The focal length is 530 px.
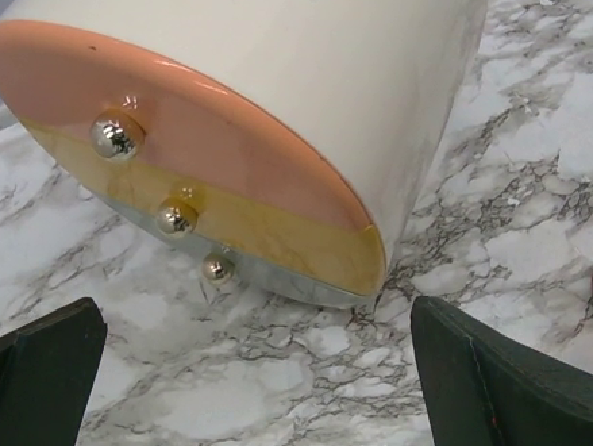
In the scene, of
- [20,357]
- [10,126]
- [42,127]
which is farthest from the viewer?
[10,126]

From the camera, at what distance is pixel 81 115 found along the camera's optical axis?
0.812ft

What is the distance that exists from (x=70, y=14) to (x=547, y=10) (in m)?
0.429

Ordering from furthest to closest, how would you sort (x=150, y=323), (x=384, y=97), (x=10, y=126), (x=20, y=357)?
(x=10, y=126)
(x=150, y=323)
(x=384, y=97)
(x=20, y=357)

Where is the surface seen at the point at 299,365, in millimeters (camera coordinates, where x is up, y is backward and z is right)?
(-103, -380, 2)

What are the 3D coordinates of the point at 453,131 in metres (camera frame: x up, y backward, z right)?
(0.075, -0.442, 0.129)

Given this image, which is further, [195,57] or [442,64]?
[442,64]

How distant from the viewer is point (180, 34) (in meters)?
0.190

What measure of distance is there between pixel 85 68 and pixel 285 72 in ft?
0.258

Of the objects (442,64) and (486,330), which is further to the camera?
(442,64)

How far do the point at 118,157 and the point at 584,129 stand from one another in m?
0.362

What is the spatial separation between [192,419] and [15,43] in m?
0.272

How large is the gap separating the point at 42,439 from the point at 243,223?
0.582 feet

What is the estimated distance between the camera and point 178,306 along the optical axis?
1.372 ft

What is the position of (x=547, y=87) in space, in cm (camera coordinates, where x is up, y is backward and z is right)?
(11.2, -44.4, 20.7)

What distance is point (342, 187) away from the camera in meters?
0.206

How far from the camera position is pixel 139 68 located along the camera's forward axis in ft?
0.622

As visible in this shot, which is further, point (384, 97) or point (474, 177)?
point (474, 177)

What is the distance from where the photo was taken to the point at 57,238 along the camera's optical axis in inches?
18.47

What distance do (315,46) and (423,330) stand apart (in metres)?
0.116

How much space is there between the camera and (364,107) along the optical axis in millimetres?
214

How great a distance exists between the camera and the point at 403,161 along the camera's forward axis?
0.248m

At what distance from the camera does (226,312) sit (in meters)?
0.408
